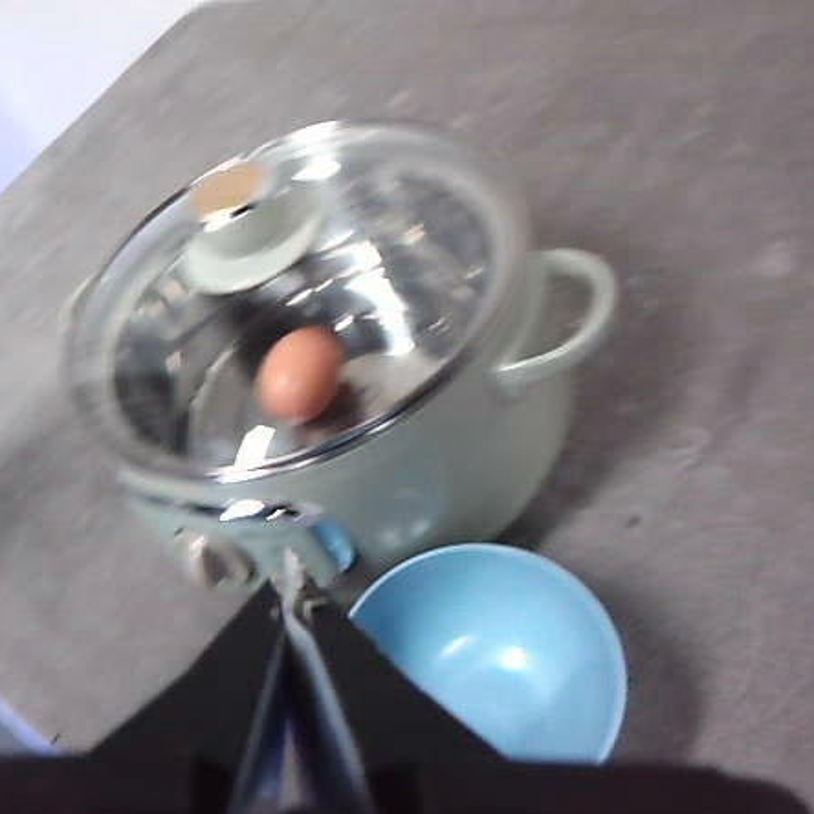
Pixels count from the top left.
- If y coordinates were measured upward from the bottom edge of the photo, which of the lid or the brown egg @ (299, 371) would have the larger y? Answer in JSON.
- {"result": "the lid"}
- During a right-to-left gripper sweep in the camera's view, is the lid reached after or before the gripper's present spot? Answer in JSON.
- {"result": "before"}
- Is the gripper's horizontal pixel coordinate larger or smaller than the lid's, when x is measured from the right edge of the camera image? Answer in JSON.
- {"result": "larger"}
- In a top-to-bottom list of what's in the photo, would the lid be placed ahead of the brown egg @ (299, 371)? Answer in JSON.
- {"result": "yes"}
